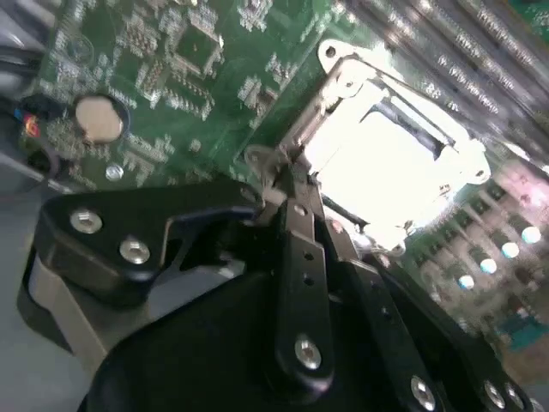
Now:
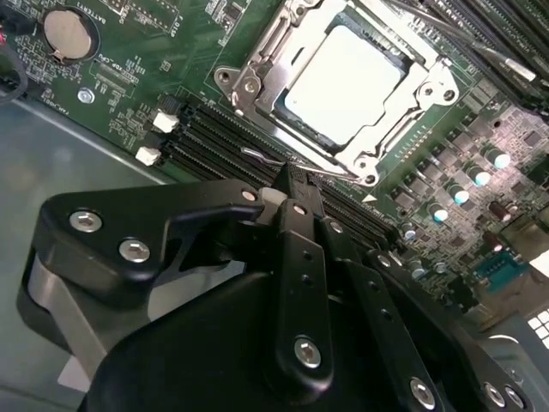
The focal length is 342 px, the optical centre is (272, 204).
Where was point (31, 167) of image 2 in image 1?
hidden
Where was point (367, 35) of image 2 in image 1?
[401, 120]
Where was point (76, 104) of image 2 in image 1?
[104, 179]
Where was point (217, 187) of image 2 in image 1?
on the gripper
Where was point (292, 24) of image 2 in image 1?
[326, 110]
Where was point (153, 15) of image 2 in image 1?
[185, 101]
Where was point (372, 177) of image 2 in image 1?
[400, 248]
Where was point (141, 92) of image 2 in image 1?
[170, 168]
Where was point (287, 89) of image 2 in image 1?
[317, 171]
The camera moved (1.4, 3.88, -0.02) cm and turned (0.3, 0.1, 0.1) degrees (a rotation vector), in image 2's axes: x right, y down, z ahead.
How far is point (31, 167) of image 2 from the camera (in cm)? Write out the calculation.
Match in image 1: hidden, so can't triangulate
Depth by eye ≈ 17.9 cm
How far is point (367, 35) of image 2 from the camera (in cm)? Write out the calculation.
Match in image 1: (401, 120)
Lens distortion: small
With the camera's turn undone = (401, 120) rotated by (-0.3, -0.1, -0.1) degrees = (400, 122)
Shift in y = 122 − 35 = 87 px
Pixels from centre = 122 − 204 = -82 px
Depth = (focal length × move down − pixels from centre × move ahead) / shift = (342 × 3.88 − (-82) × (-0.02)) / 87 = (1326.96 − 1.64) / 87 = 1325.32 / 87 = 15.2 cm
